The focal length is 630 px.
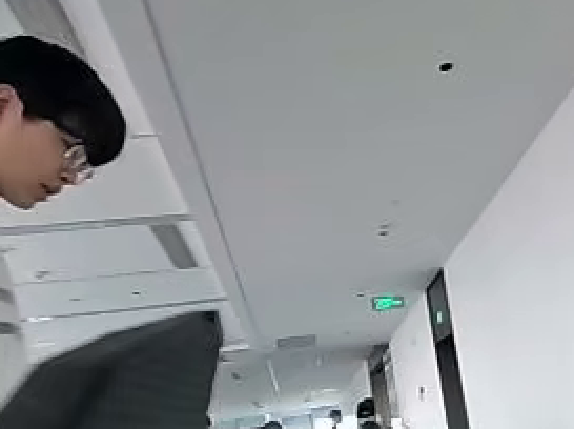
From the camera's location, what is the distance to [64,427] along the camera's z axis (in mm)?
63

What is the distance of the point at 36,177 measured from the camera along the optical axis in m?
1.021

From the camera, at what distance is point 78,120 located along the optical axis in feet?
3.416

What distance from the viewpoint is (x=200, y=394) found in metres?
0.093
